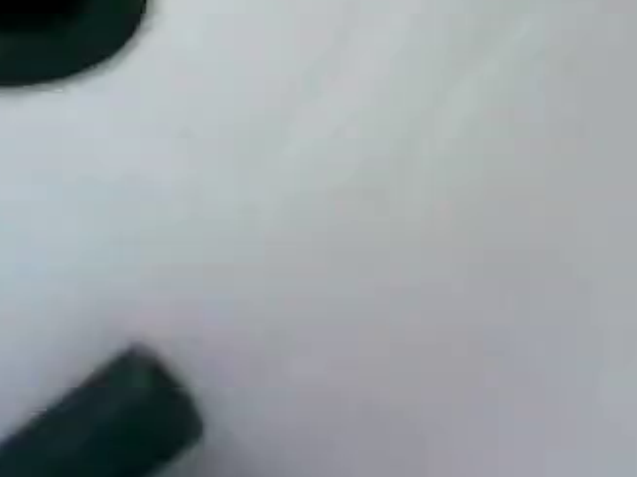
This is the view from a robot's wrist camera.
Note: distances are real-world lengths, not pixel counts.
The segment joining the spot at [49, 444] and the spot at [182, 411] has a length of 0.04 m.
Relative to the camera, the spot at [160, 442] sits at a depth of 0.28 m.
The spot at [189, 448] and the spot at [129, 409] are 0.02 m apart.
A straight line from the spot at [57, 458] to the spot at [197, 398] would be 0.04 m long.
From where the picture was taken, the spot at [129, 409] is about 0.28 m away.
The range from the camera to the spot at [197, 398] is 0.29 m.
